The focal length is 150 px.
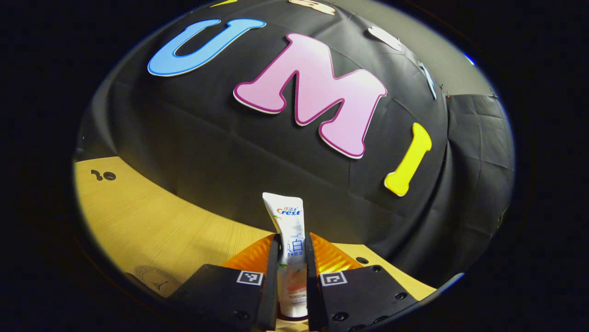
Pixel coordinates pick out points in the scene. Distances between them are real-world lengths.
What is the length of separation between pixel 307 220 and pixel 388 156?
0.33 meters

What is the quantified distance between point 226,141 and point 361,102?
1.168ft

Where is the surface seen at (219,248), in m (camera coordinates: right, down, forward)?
(-0.155, 0.187, 0.237)

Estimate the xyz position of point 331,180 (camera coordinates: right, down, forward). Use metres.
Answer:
(0.093, 0.029, 0.356)

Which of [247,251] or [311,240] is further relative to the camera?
[311,240]

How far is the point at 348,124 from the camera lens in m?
0.33

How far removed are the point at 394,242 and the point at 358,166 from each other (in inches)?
22.89

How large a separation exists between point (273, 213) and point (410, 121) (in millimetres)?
570

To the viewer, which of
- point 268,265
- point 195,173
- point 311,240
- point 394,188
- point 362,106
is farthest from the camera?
point 394,188

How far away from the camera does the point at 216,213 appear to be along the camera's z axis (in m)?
0.34

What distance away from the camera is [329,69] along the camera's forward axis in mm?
288

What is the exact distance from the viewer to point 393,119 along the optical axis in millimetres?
368

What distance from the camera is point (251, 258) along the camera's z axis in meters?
0.08

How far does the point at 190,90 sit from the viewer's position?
0.723ft

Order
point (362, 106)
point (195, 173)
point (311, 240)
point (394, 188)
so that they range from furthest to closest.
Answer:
1. point (394, 188)
2. point (362, 106)
3. point (195, 173)
4. point (311, 240)

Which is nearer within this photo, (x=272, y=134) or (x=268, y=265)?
(x=268, y=265)

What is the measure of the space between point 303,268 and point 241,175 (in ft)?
0.86

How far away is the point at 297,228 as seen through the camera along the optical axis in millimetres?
118

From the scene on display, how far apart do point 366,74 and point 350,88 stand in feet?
0.36

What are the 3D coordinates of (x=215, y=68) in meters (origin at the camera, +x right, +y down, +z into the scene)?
(-0.177, -0.260, 0.219)

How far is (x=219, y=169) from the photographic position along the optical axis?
29.7 cm

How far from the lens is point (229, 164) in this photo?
297 mm

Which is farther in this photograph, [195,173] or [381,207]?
[381,207]
